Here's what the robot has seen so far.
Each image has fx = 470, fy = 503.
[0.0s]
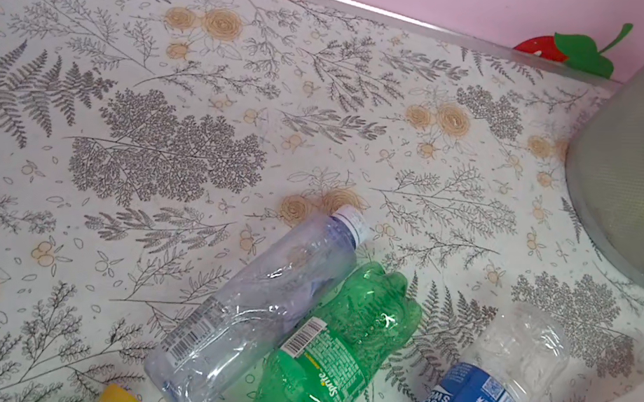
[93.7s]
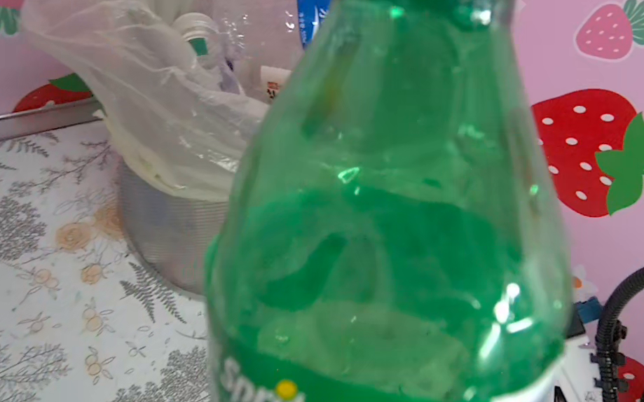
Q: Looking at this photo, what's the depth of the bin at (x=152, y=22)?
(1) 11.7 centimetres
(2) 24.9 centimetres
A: 2
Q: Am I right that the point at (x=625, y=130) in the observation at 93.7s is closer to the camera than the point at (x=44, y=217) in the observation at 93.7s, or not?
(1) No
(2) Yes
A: 1
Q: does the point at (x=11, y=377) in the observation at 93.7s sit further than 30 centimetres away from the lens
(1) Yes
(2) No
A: 1
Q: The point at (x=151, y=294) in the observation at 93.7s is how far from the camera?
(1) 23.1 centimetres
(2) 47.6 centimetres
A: 2
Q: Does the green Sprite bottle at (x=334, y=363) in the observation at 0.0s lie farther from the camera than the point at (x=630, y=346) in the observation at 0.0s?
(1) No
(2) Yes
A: 1
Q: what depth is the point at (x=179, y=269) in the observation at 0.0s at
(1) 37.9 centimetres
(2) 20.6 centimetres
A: 1
